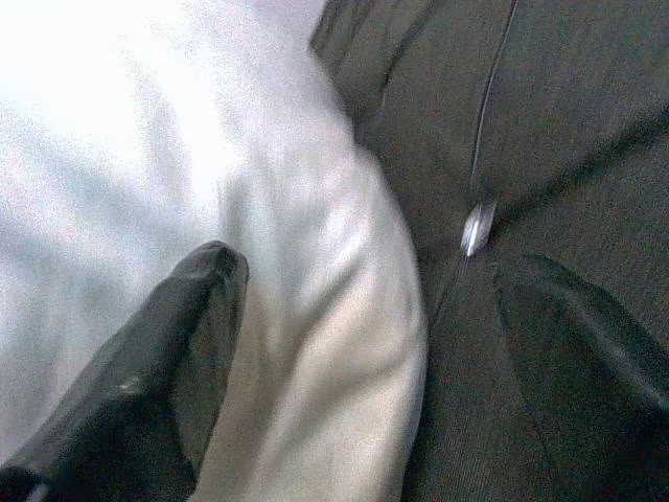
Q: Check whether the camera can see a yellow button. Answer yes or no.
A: no
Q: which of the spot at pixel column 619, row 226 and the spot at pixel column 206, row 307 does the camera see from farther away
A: the spot at pixel column 619, row 226
